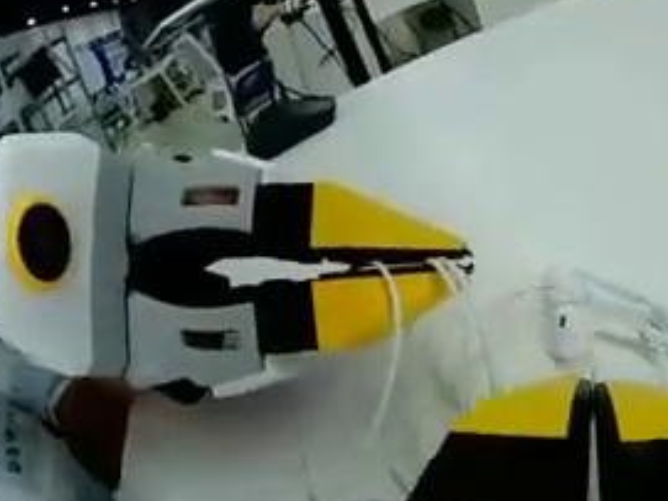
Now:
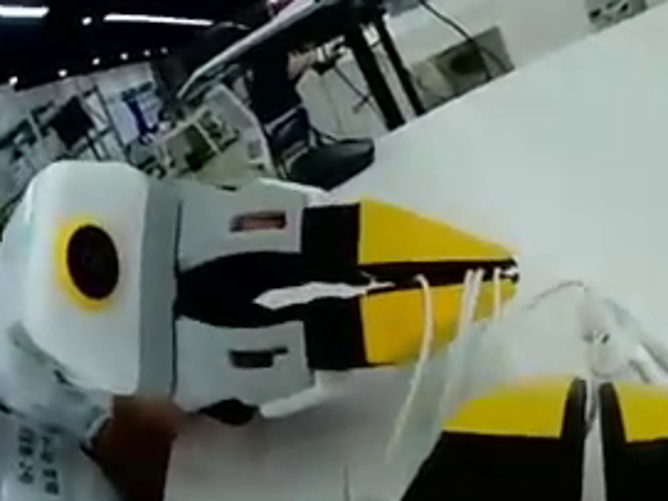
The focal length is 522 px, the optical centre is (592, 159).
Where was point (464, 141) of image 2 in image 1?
[428, 104]
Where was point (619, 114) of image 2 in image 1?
[586, 85]
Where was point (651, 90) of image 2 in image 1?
[620, 62]
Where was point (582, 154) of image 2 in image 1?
[547, 125]
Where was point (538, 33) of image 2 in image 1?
out of view
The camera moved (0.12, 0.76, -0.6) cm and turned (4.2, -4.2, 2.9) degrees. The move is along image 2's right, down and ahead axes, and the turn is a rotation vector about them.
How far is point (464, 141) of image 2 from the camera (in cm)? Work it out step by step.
Match in image 1: (428, 104)
Lens distortion: too large to triangulate
Depth ≈ 51.4 cm
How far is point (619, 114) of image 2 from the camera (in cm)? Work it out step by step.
Match in image 1: (586, 85)
Lens distortion: small
Without the rotation = (586, 85) rotated by (-4.2, 4.2, -2.9) degrees = (621, 123)
Parallax in y = 123 − 114 = 9 px, too small to triangulate
Depth ≈ 43.9 cm
